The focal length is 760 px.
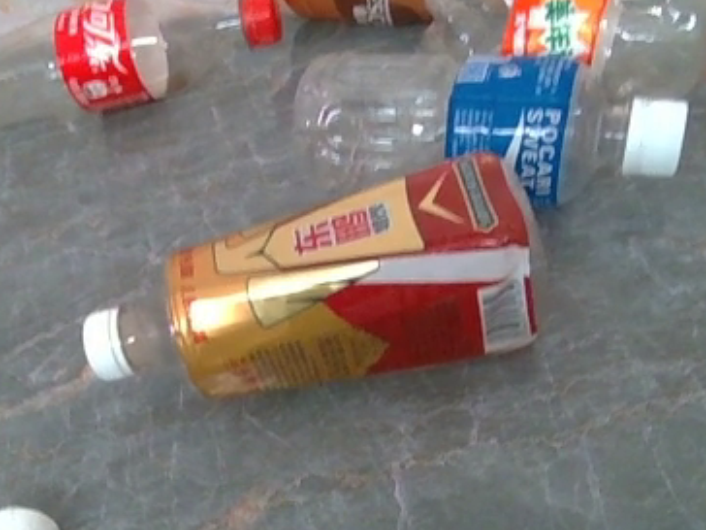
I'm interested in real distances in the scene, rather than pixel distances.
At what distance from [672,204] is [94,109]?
1.059 feet

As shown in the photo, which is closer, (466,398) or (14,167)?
(466,398)

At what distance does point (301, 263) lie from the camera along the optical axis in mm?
282

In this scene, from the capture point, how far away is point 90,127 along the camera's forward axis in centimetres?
47.0

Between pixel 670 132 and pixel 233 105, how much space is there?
241 millimetres

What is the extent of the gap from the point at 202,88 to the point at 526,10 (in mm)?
199

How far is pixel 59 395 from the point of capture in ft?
1.14

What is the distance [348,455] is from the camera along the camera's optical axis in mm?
302

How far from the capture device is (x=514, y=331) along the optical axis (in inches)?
11.63

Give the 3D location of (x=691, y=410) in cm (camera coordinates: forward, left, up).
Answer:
(29.0, -12.3, -5.4)

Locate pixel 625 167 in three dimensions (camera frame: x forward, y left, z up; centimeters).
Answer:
(32.3, -10.8, 3.8)

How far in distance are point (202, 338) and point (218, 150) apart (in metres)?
0.18

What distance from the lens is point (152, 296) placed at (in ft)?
1.23

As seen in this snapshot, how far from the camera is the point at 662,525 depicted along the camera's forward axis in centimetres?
26.7

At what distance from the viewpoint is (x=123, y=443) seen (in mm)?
324

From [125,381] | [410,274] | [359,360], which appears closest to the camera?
[410,274]

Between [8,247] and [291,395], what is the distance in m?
0.21

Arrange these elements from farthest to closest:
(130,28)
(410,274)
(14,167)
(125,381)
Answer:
(14,167) → (130,28) → (125,381) → (410,274)

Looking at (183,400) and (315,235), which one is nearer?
(315,235)

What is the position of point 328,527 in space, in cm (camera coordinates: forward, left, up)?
(28.5, 0.9, -10.0)

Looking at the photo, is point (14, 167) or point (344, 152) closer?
point (344, 152)

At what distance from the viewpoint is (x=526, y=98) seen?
31.5 cm

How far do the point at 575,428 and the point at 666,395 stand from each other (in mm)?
35
